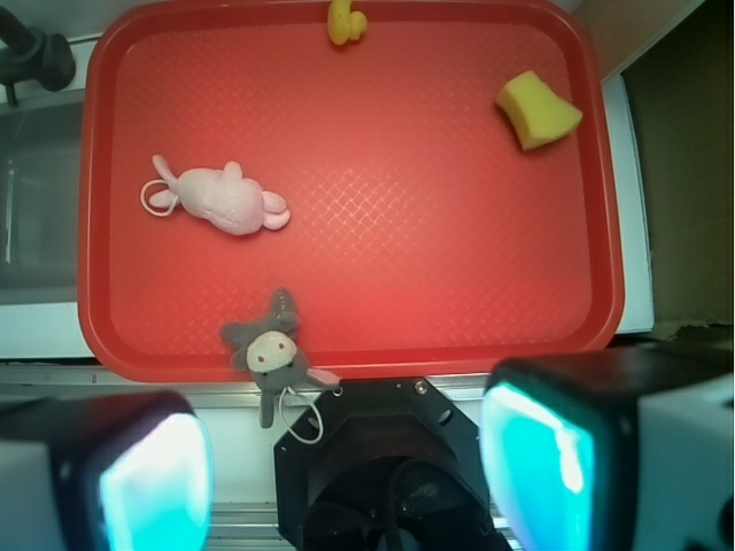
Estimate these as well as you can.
Q1. Would you say the spot at (654, 76) sits under 30 inches away from the camera? Return a boolean.
A1. True

Q2. Would you say the spot at (276, 235) sits under 20 inches away from the camera? Return a boolean.
A2. True

Q3. Would you say the spot at (510, 179) sits under 20 inches away from the camera? Return a boolean.
A3. True

Q4. Would you say the spot at (253, 463) sits under 20 inches away from the camera? Return a boolean.
A4. True

Q5. Would you say the spot at (109, 302) sits under 23 inches away from the camera? Return a boolean.
A5. True

